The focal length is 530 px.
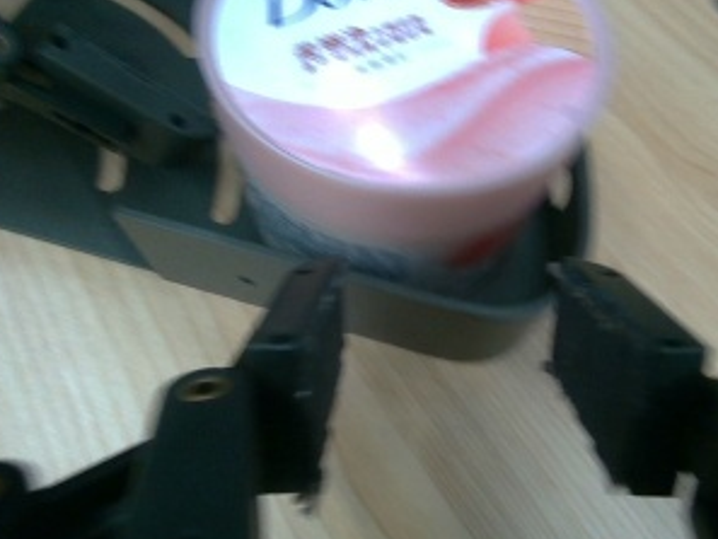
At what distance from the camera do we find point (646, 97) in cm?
21.0

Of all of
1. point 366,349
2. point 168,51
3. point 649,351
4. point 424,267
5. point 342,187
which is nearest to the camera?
point 649,351

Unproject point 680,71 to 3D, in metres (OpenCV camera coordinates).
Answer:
(0.139, -0.086, 0.217)

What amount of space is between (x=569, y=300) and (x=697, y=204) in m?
0.144

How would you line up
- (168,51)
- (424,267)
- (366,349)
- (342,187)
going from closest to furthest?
(342,187)
(424,267)
(366,349)
(168,51)

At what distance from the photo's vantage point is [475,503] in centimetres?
14.5

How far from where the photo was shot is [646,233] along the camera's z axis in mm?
183

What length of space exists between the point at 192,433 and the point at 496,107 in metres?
0.087

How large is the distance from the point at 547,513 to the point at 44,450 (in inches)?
5.60

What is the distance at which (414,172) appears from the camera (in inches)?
4.05

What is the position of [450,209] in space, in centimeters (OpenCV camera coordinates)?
(1.9, -1.3, 10.9)

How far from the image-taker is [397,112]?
10.9cm

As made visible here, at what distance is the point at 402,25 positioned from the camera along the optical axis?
11.8 centimetres

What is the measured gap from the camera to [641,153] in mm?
198

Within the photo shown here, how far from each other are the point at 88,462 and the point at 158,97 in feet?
0.351

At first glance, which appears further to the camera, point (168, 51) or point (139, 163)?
point (168, 51)

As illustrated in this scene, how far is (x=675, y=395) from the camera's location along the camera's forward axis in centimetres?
6.5

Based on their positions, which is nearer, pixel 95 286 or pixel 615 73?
pixel 95 286

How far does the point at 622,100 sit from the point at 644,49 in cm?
3.4

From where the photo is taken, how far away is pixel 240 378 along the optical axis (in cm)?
7.0

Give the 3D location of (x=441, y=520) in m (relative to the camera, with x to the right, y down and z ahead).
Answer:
(0.023, 0.070, 0.144)

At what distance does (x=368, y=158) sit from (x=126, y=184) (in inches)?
4.54
